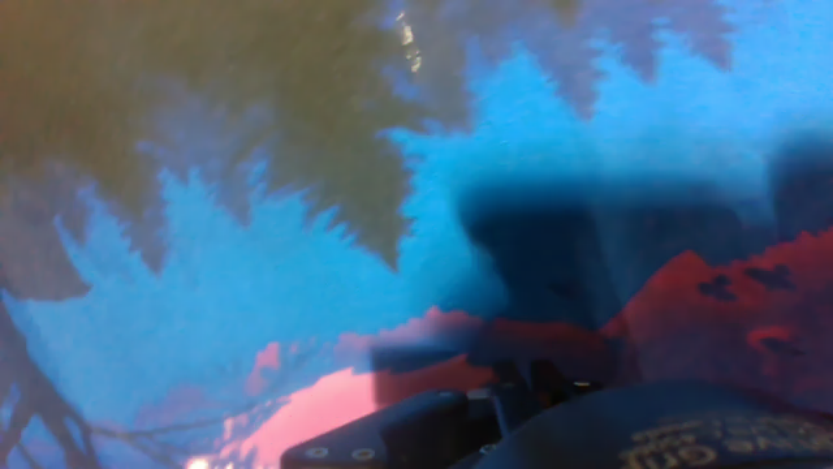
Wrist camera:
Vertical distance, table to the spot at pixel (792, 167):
0.0 cm
